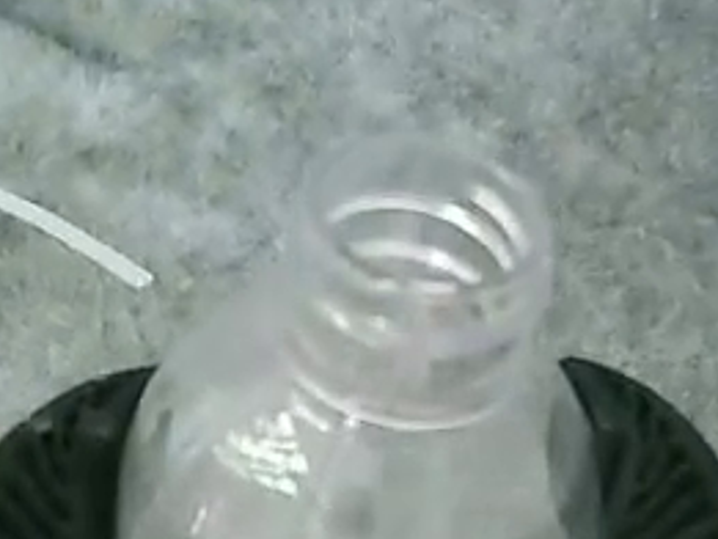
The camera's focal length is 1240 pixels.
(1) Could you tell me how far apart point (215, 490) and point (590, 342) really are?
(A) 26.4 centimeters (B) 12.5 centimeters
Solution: (B)
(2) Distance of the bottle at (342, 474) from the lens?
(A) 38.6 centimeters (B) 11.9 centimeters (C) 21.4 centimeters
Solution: (B)
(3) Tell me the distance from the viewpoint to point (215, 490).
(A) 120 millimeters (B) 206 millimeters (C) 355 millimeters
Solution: (A)
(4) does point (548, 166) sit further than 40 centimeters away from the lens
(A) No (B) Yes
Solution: (A)
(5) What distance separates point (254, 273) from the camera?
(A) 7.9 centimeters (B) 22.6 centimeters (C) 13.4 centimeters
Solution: (B)
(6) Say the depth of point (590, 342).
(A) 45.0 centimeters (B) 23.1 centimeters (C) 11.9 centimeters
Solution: (B)
